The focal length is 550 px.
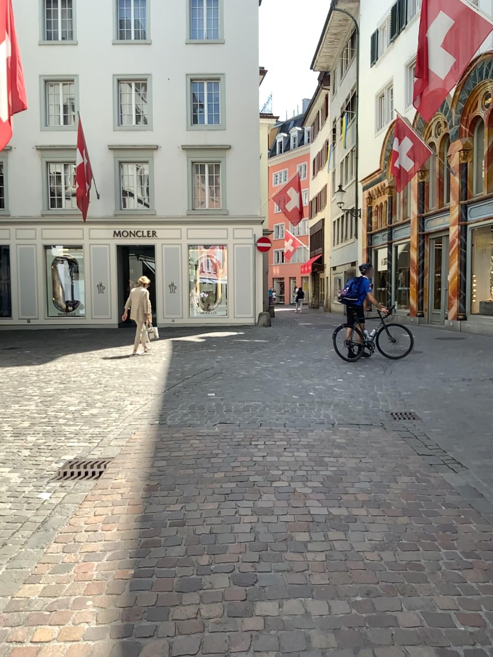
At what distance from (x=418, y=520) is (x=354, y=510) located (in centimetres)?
38

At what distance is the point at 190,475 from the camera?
161 inches

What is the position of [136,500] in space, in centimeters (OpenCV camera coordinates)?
(-73, 115, 362)

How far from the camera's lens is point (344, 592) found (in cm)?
251

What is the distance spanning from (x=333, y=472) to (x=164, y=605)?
1950 millimetres

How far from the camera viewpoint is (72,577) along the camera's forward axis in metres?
2.68

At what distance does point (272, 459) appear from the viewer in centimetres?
441

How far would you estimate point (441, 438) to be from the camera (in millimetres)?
4902

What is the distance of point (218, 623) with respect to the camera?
7.54ft

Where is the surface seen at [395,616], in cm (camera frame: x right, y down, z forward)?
(63, 123, 234)

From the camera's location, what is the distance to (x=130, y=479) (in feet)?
13.1

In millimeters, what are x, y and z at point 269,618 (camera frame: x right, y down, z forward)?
(93, 1233, 2320)

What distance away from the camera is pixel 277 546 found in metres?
2.94

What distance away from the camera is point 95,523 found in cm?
327
